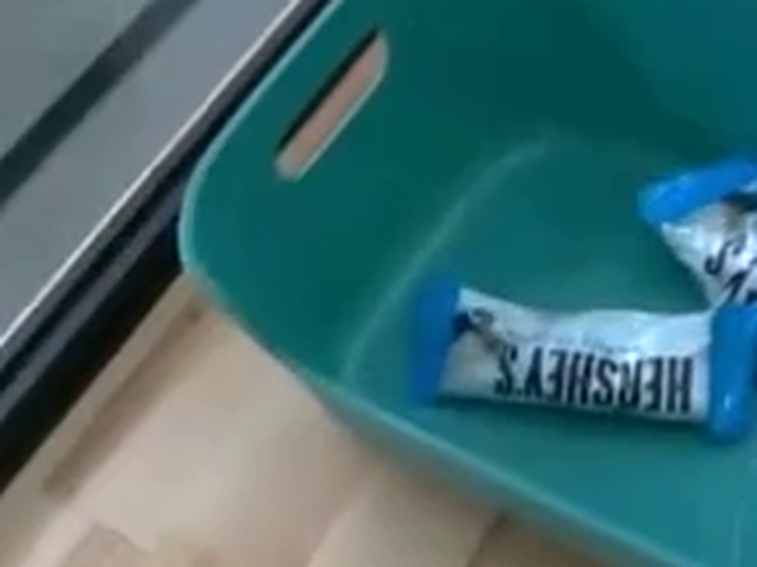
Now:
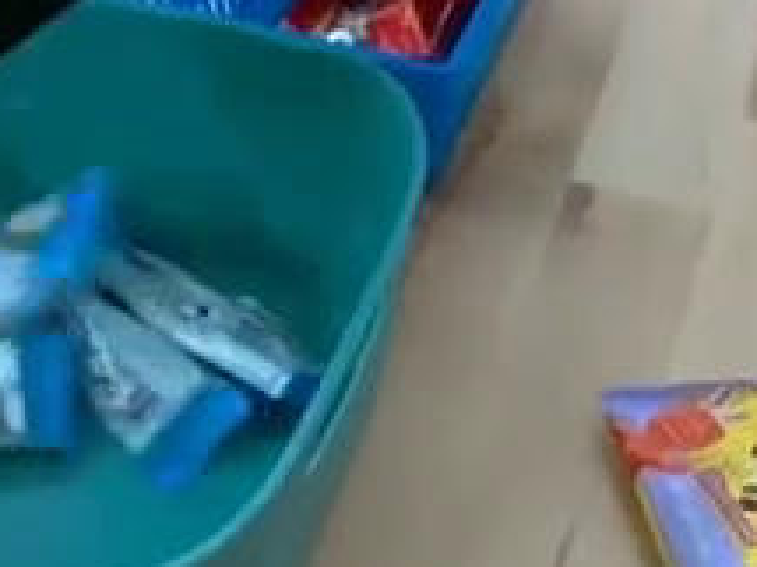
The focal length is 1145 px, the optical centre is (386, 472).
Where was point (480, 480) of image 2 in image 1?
out of view
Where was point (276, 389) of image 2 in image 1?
out of view
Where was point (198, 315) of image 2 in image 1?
out of view
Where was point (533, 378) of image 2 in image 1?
out of view
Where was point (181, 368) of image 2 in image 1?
out of view
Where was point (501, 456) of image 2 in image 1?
out of view
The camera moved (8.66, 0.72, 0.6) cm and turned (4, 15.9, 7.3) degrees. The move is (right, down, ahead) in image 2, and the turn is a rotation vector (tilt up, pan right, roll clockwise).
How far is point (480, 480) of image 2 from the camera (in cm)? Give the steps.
Match in image 1: out of view, so can't triangulate
Depth by eye ≈ 29.3 cm
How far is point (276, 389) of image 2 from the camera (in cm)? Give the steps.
Match in image 1: out of view, so can't triangulate
Depth by eye ≈ 28.5 cm
